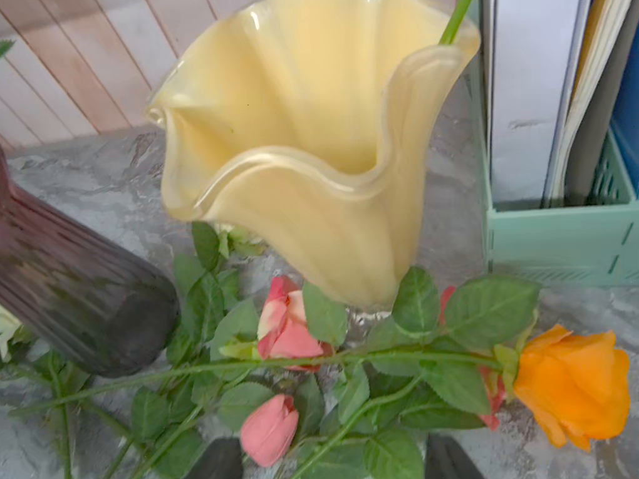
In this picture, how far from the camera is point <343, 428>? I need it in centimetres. about 31 cm
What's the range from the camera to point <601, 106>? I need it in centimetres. about 25 cm
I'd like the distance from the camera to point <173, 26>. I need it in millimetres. about 543 mm
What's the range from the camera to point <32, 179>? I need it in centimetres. about 66 cm
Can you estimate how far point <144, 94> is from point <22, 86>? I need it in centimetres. about 21 cm
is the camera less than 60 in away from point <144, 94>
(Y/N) Y
